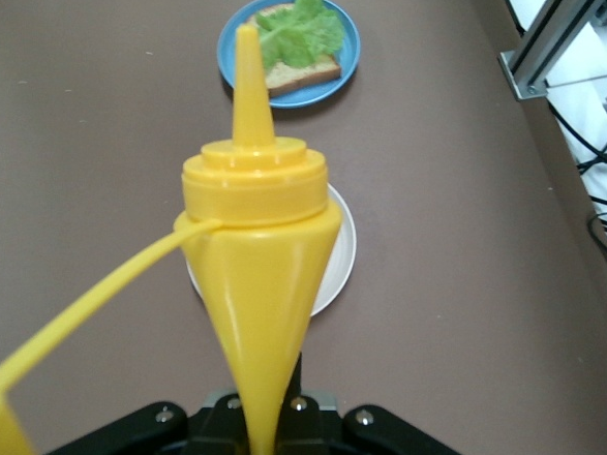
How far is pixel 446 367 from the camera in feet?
1.437

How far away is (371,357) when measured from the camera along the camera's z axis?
445mm

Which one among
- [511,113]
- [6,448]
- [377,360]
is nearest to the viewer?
[6,448]

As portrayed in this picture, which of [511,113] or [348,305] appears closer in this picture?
[348,305]

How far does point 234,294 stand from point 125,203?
0.470 meters

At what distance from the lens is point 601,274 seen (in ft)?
1.510

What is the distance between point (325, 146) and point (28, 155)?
1.334 ft

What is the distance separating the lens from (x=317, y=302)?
17.59 inches

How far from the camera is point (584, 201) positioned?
1.602ft

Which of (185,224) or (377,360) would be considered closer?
(185,224)

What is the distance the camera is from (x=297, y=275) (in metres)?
0.102

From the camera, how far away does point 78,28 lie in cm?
61.1

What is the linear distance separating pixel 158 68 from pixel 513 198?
51.7 cm

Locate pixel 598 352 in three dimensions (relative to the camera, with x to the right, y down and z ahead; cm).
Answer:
(32.5, 13.8, 43.5)

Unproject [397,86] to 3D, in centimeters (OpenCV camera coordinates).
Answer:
(13.0, -19.5, 55.2)

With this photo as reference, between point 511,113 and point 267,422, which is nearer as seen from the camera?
point 267,422

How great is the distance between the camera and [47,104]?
22.46 inches

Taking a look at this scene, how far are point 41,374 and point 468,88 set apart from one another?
2.120 feet

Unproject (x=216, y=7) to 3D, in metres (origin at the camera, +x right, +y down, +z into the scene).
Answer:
(-0.133, -0.336, 0.609)

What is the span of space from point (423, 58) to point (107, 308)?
0.534m

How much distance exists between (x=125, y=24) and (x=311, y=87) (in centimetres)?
31.3

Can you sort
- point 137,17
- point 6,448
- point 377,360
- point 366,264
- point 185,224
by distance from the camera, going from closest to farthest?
point 6,448 < point 185,224 < point 377,360 < point 366,264 < point 137,17

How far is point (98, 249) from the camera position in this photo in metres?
0.500
